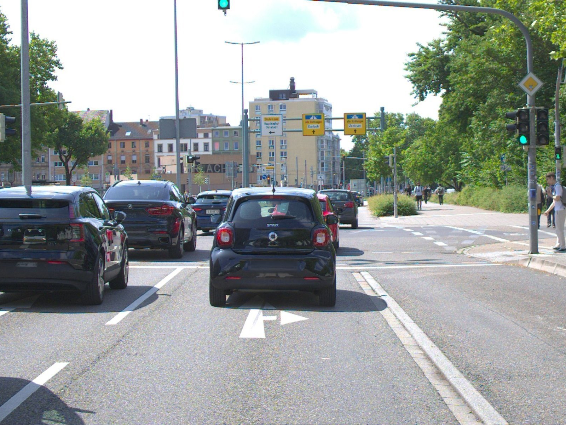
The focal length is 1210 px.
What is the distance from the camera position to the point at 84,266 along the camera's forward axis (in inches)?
580

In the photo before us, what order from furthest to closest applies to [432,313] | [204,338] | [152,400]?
[432,313]
[204,338]
[152,400]

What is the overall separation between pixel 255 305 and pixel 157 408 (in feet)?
23.7

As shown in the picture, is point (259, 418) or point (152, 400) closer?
point (259, 418)

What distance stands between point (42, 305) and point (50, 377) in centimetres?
594

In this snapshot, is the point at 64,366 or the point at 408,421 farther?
the point at 64,366

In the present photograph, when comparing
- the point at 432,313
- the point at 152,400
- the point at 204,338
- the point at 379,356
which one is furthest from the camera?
the point at 432,313

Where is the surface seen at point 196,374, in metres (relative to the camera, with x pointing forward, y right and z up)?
(9.50, -0.68, -1.26)

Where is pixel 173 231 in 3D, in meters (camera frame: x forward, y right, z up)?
(25.33, -2.29, -0.40)

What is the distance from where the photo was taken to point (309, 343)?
11629 mm

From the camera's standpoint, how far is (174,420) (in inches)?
301

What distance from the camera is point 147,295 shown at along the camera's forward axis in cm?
1660

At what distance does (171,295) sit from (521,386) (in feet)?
27.3

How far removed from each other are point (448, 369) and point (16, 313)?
6.12 metres

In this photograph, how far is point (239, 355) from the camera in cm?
1079

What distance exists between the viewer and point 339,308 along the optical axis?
15.2 m

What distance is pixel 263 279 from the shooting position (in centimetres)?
1502

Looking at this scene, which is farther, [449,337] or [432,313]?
[432,313]

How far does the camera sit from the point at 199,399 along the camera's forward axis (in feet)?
27.6

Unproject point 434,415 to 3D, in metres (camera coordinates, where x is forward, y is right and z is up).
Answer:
(8.02, 1.00, -1.34)

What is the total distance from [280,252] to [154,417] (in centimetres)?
734

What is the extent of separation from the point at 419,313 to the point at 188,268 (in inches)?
330

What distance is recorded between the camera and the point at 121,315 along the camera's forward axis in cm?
1399
